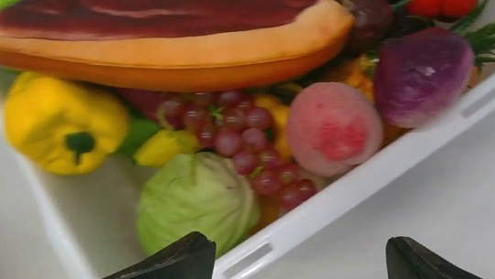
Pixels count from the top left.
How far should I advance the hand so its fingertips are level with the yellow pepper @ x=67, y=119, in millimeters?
About 127 mm
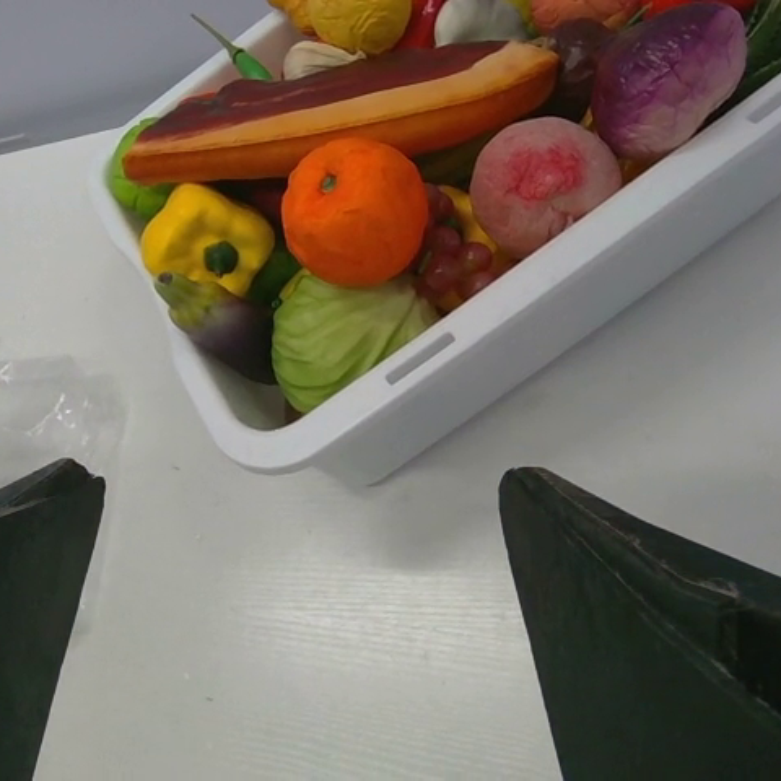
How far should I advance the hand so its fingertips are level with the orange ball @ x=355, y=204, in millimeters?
About 189 mm
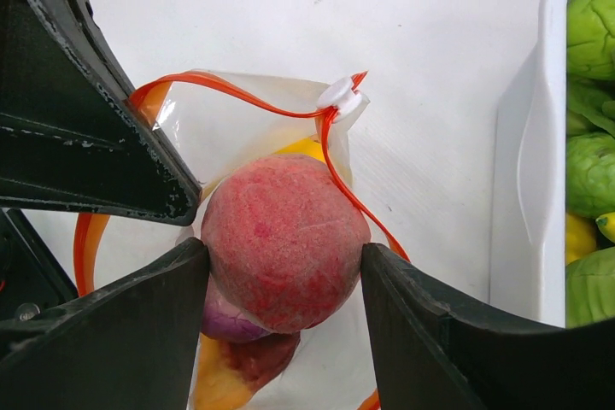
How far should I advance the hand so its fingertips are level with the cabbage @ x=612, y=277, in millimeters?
About 31 mm
